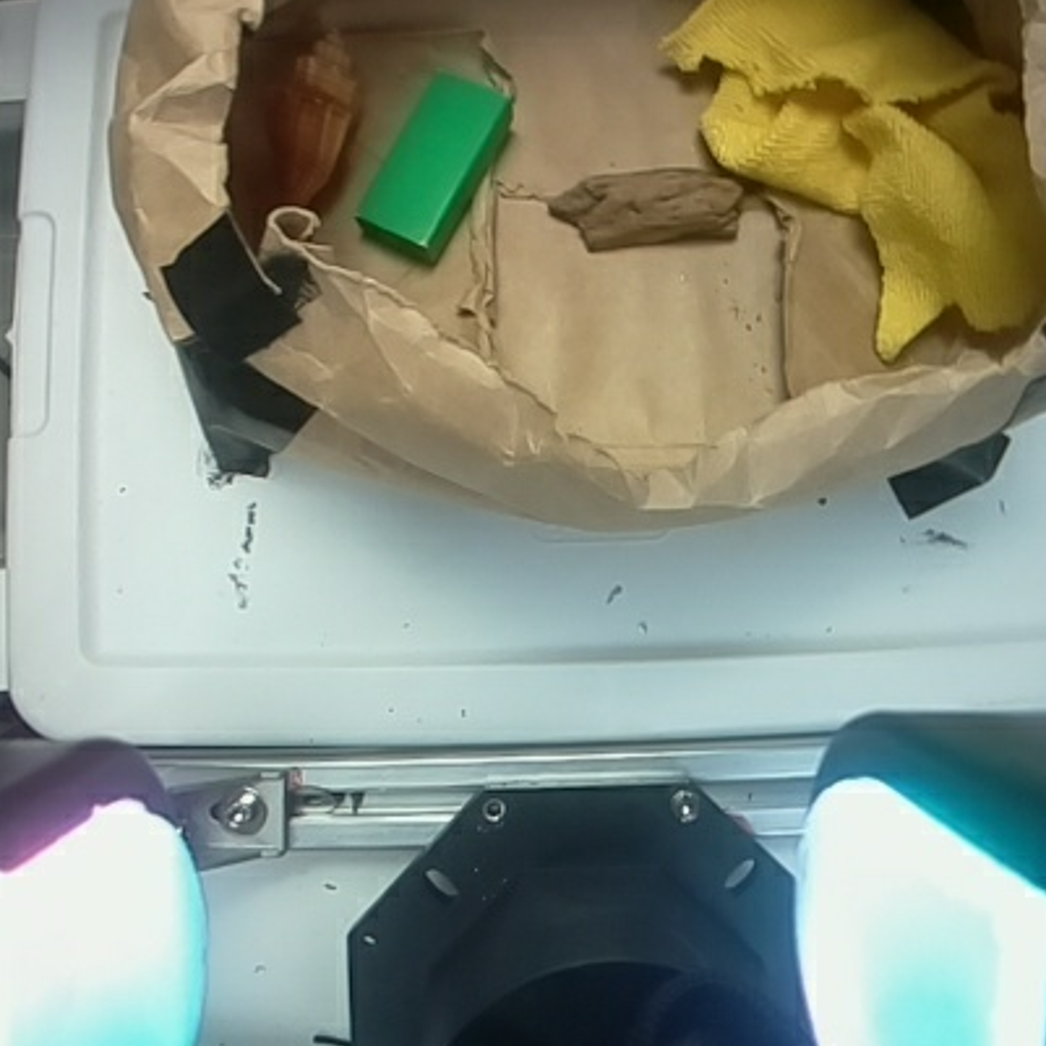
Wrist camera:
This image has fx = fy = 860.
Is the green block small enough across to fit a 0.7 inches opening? No
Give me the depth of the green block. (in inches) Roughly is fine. 11 inches
